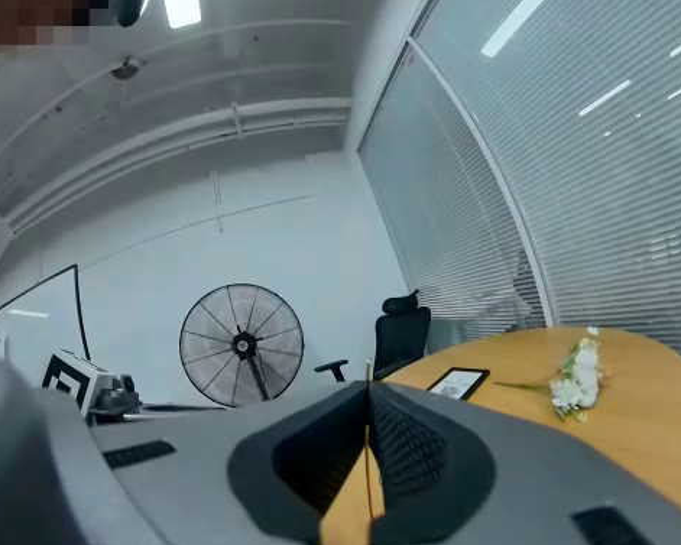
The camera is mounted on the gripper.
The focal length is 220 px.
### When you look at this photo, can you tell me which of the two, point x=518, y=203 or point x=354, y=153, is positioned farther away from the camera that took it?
The more distant is point x=354, y=153.

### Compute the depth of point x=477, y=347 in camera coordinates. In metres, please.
Approximately 0.76 meters.

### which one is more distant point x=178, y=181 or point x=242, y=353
Point x=178, y=181 lies farther out.

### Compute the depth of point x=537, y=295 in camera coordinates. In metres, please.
I'd estimate 0.69 meters.

